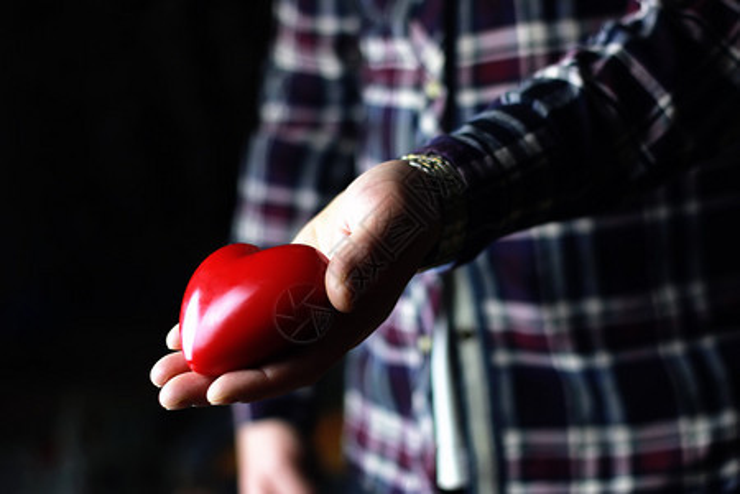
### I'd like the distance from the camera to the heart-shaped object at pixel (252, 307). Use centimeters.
64.0 centimeters

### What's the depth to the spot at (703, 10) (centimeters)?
76.0 centimeters

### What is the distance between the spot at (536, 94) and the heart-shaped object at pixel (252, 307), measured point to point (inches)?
8.4 inches

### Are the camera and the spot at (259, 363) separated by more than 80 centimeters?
no

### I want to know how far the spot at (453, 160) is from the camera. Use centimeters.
68.1 centimeters

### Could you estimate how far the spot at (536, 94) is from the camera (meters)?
0.728 meters

